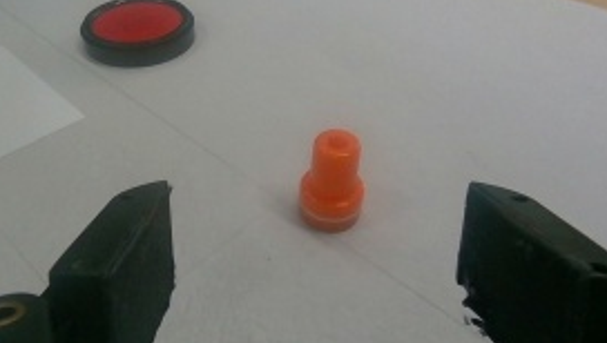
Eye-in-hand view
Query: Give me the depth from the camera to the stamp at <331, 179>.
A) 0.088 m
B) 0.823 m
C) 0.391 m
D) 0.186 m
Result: D) 0.186 m
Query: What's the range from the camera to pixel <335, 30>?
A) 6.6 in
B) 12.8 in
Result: B) 12.8 in
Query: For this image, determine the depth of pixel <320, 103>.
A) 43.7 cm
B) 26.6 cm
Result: B) 26.6 cm
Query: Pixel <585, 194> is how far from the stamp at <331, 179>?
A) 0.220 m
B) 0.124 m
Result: B) 0.124 m
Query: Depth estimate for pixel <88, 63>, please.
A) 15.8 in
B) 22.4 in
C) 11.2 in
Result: C) 11.2 in
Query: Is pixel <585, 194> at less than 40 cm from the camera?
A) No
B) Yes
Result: B) Yes
